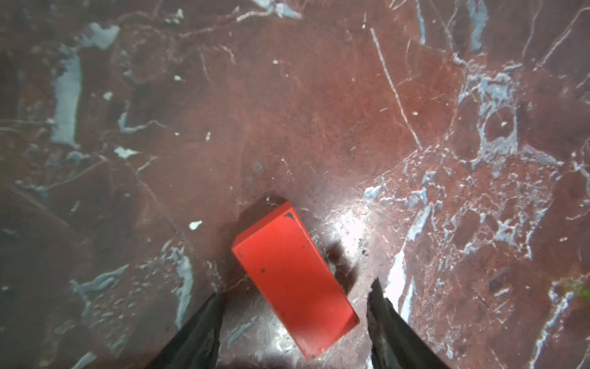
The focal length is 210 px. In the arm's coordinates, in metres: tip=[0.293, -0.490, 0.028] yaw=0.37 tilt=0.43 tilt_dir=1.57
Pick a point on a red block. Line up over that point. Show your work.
Red block: pixel (290, 277)
Where the gripper would land: (294, 300)
Offset right in the picture ≈ -0.003 m
Offset up in the picture ≈ 0.013 m
Picture right, in the arm's axes = (cos(yaw), sin(yaw)) = (cos(0.37), sin(0.37)) = (0.932, 0.362)
Picture up, in the arm's axes = (-sin(yaw), cos(yaw)) = (-0.362, 0.932)
Move = offset right · picture right + offset up · picture up = -0.003 · (0.932, 0.362) + 0.013 · (-0.362, 0.932) = (-0.008, 0.011) m
New position = tip + move = (0.293, -0.490) + (-0.008, 0.011) = (0.285, -0.479) m
Length of the move = √((-0.008)² + 0.011²) = 0.014 m
Lined up before moving (within 0.02 m)? 0.014 < 0.02, so yes
